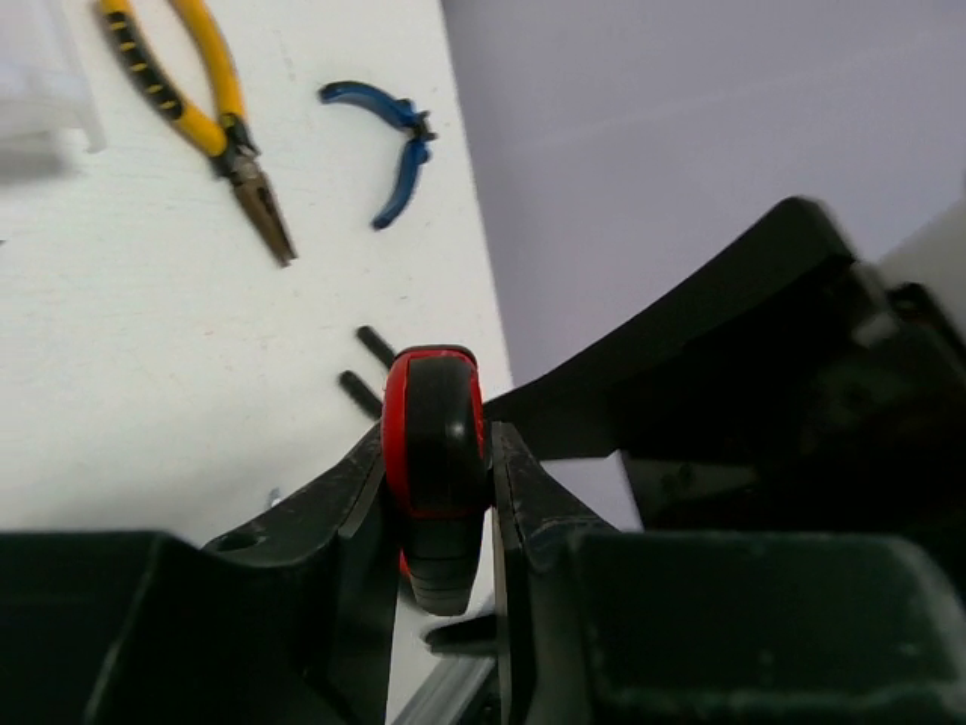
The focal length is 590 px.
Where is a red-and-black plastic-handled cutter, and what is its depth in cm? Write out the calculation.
Pixel: (435, 408)
Edge pixels: (388, 485), (488, 476)
Size in the image = sqrt((488 - 388)^2 + (485 - 476)^2) = 100 px
Physical size: about 1.8 cm
Depth = focal length * physical size / size in the image = 590 * 1.8 / 100 = 10.6 cm
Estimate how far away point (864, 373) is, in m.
0.13
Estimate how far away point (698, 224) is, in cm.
63.8
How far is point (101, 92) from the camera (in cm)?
28.3
